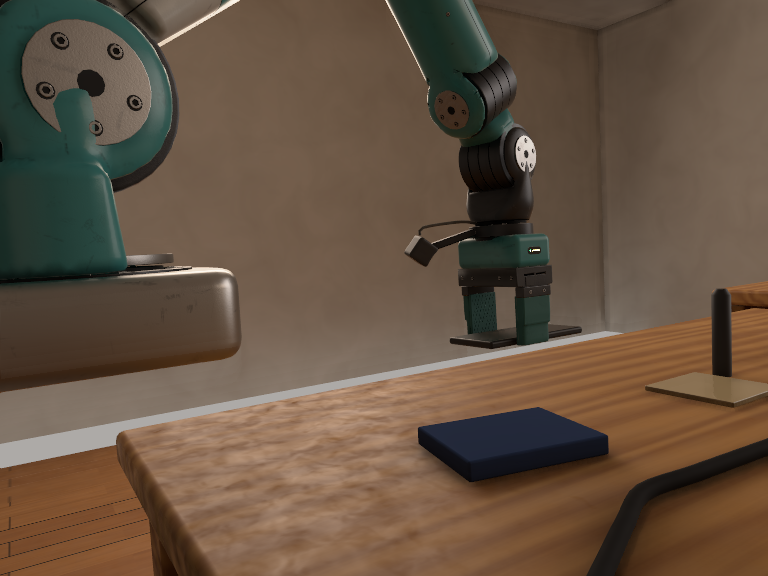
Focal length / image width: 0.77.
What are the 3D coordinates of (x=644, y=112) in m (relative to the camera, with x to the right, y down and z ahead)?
(2.498, -1.683, 5.712)

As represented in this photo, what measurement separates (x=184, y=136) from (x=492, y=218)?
147.70 inches

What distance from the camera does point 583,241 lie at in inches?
239.22

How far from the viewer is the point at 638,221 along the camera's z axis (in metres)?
5.87

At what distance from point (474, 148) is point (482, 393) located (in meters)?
0.43

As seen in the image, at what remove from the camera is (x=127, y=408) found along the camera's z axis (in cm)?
383.6

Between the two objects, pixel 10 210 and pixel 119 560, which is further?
pixel 119 560

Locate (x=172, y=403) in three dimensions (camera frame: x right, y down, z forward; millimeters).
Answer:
(-1414, 772, 3983)

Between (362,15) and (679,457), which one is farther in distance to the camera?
(362,15)

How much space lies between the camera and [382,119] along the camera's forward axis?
4770mm

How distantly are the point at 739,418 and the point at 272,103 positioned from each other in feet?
13.24

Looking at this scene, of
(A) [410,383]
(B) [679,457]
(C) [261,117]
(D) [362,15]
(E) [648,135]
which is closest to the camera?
(B) [679,457]

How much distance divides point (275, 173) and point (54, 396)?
204.2cm

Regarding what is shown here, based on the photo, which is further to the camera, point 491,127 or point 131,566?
point 131,566

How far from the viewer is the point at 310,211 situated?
4.47m

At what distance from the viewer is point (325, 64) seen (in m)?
4.49

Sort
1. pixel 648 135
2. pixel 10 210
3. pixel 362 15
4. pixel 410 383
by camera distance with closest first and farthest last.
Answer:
pixel 10 210
pixel 410 383
pixel 362 15
pixel 648 135

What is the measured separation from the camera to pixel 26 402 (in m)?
3.54

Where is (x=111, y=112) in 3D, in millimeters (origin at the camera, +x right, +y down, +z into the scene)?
(-144, -93, 315)

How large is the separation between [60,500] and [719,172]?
5.38 meters

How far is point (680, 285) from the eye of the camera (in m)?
5.55

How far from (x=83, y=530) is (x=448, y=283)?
3.49 metres

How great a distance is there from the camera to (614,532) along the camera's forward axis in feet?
1.46
